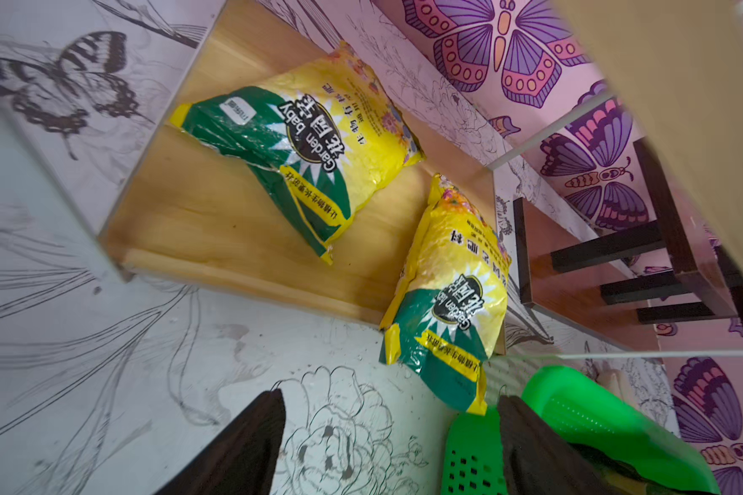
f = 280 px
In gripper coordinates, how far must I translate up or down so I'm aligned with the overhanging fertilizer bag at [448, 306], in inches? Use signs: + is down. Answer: 1.0
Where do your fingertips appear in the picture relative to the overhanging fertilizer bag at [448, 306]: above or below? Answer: Below
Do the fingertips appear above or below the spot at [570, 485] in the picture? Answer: Above
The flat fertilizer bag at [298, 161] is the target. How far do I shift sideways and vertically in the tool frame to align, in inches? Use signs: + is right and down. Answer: -2.2, -2.2
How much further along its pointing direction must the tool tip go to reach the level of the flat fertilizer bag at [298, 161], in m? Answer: 0.110
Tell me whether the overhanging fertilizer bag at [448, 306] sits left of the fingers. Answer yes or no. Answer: No
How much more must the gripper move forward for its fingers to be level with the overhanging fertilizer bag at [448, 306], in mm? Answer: 83
